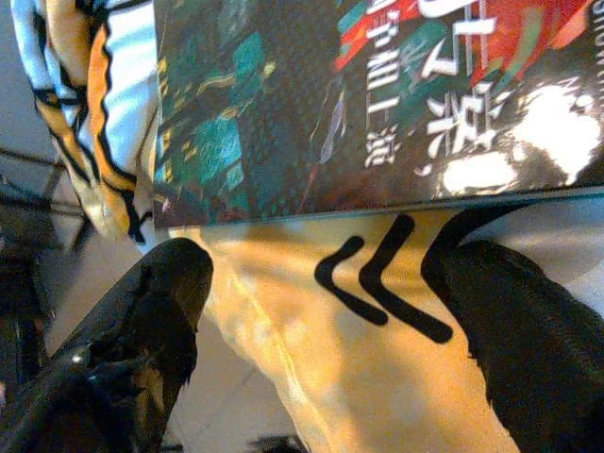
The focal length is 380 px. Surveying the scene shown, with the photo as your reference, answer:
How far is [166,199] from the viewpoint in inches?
6.73

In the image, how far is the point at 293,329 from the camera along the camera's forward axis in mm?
153

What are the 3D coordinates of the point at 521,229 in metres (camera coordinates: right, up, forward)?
(0.056, -0.002, 0.099)

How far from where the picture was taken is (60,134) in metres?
0.280

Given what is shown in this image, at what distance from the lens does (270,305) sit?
16.1 centimetres

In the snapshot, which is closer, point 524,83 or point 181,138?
point 524,83

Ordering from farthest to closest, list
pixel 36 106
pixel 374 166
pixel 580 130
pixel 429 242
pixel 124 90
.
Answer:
1. pixel 36 106
2. pixel 124 90
3. pixel 429 242
4. pixel 374 166
5. pixel 580 130

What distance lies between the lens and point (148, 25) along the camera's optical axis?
0.207 metres

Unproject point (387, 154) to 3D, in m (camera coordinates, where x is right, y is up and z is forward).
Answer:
(0.020, 0.016, 0.091)

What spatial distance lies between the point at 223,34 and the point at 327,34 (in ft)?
0.190

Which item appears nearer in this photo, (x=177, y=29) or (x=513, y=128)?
(x=513, y=128)

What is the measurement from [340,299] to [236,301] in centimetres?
6.9

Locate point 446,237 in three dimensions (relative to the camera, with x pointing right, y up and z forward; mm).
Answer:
(42, -4, 111)

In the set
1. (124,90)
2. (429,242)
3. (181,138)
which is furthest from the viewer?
(124,90)

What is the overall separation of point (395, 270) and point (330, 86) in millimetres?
60

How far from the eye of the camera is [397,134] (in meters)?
0.089

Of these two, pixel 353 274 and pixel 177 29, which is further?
pixel 177 29

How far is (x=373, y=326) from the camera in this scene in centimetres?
13.0

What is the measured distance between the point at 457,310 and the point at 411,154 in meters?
0.045

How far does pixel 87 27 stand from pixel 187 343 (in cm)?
25.7

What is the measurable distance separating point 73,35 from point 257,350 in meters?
0.237

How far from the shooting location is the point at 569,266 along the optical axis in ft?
0.311

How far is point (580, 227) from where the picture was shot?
93mm
